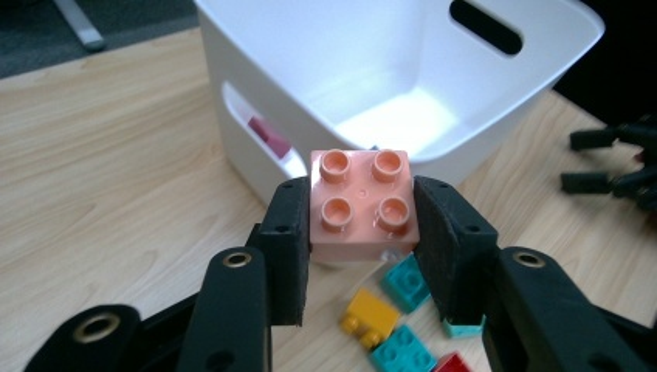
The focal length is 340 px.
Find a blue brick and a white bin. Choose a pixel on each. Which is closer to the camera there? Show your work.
Blue brick: pixel (405, 287), depth ~ 24.4 cm
White bin: pixel (366, 73), depth ~ 38.4 cm
Compare the depths: 24.4 < 38.4
Answer: blue brick
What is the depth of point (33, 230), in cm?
24.0
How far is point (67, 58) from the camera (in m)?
1.218
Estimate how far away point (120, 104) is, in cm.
31.9
